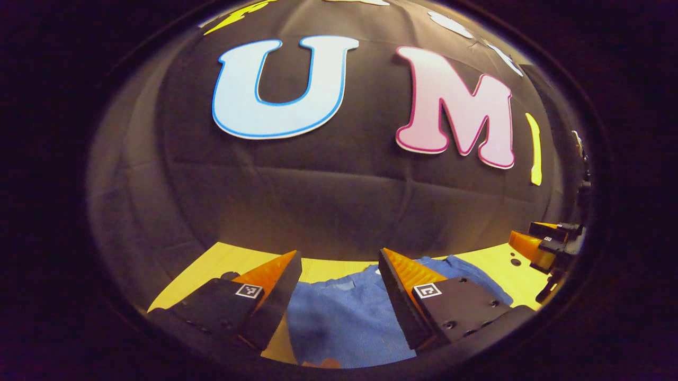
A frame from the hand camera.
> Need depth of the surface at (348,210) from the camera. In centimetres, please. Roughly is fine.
roughly 35 centimetres
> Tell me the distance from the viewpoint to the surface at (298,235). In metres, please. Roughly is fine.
roughly 0.38 metres
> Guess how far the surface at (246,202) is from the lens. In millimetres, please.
roughly 340 millimetres
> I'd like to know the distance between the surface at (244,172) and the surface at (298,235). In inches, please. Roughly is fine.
roughly 8 inches
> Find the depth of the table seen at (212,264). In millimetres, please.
roughly 328 millimetres
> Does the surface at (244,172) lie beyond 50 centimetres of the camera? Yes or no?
no
